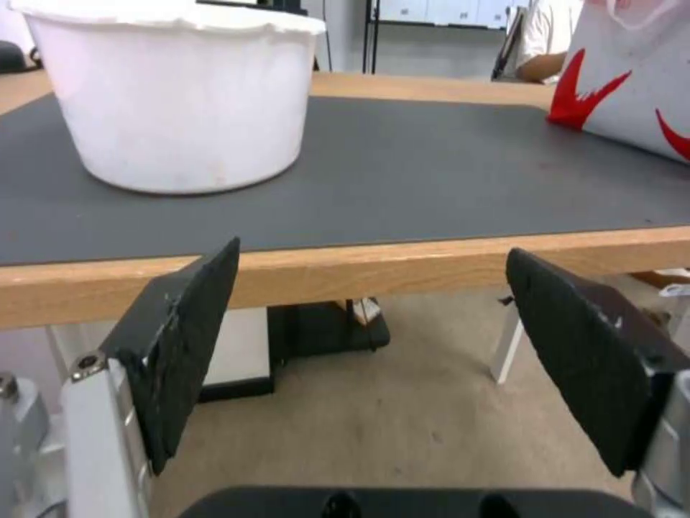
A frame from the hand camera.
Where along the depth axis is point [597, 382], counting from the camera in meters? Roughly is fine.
0.09 m.

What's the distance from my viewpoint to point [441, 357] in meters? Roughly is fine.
1.32 m.

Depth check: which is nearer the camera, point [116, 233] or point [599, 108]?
Point [116, 233].

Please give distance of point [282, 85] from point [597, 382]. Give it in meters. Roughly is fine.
0.26 m.

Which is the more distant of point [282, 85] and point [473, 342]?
Point [473, 342].

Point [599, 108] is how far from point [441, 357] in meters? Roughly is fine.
0.93 m.

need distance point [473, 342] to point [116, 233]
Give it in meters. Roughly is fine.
1.37 m.

